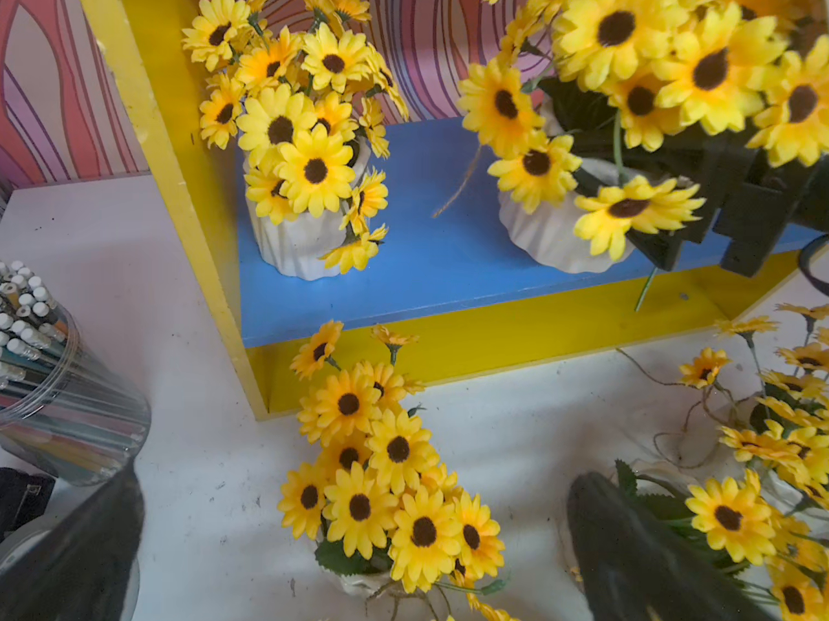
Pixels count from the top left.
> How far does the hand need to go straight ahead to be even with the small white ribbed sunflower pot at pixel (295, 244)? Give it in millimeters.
200 mm.
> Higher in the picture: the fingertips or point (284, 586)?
The fingertips.
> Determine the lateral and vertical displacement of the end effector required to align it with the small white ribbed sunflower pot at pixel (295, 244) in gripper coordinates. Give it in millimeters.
Left: 38 mm, down: 41 mm.
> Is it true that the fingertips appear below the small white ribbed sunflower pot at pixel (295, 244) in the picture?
Yes.
